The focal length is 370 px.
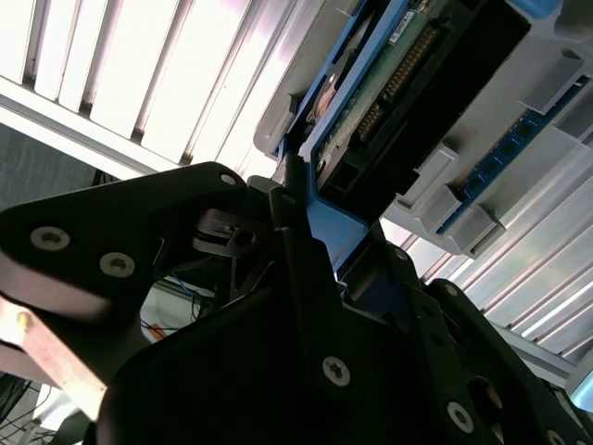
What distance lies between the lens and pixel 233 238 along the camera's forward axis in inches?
4.20

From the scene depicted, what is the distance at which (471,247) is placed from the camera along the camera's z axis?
28.9 cm

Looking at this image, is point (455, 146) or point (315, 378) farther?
point (455, 146)

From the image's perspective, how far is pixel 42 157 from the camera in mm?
1185

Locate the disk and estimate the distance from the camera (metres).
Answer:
(397,79), 0.106 metres

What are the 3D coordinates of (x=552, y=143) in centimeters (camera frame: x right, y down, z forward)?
(18.9, -5.7, 26.7)

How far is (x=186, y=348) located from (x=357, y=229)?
7.7cm

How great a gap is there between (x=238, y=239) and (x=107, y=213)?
0.128 feet

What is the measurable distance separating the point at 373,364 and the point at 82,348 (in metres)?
0.054

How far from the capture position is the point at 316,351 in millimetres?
65

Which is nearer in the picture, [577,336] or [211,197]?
[211,197]

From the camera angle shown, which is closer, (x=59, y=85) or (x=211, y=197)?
(x=211, y=197)

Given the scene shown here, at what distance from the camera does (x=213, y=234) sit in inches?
4.07

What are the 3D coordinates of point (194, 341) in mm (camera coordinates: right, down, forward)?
(-18, 21, 65)

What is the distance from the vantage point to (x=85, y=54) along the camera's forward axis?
248 mm

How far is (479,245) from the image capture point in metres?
0.288

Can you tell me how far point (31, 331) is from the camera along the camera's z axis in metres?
0.064

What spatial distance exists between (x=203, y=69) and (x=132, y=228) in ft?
0.681
